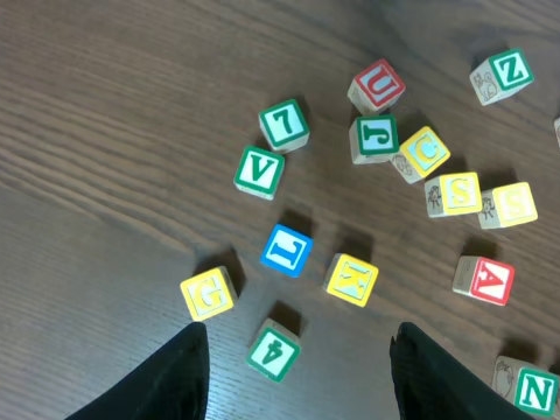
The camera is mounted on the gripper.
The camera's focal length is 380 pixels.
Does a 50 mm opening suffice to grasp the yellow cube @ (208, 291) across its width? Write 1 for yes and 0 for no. 1
